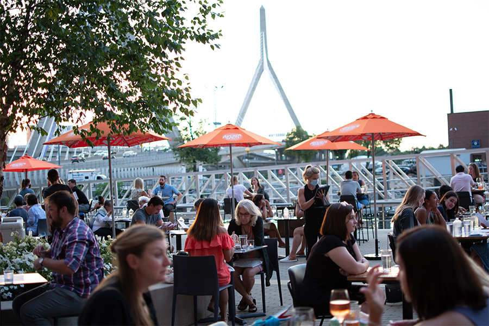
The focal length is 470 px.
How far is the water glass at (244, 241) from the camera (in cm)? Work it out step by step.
Edge pixels: (243, 234), (243, 248)
Real size ≈ 17.1 cm
Size in pixels = 248 - 234 = 14 px
Depth = focal length · real size / size in pixels = 470 · 17.1 / 14 = 574.1 cm
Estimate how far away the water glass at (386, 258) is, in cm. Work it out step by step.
Edge pixels: (385, 249), (388, 270)
Real size ≈ 18.1 cm
Size in pixels = √((388 - 385)² + (270 - 249)²) = 21 px
Depth = focal length · real size / size in pixels = 470 · 18.1 / 21 = 405.1 cm
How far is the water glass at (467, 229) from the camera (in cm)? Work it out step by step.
Edge pixels: (467, 219), (466, 236)
Real size ≈ 21.8 cm
Size in pixels = √((467 - 466)² + (236 - 219)²) = 17 px
Depth = focal length · real size / size in pixels = 470 · 21.8 / 17 = 602.7 cm
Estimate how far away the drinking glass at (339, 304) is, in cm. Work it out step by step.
Edge pixels: (340, 288), (340, 323)
Real size ≈ 16.9 cm
Size in pixels = 323 - 288 = 35 px
Depth = focal length · real size / size in pixels = 470 · 16.9 / 35 = 226.9 cm
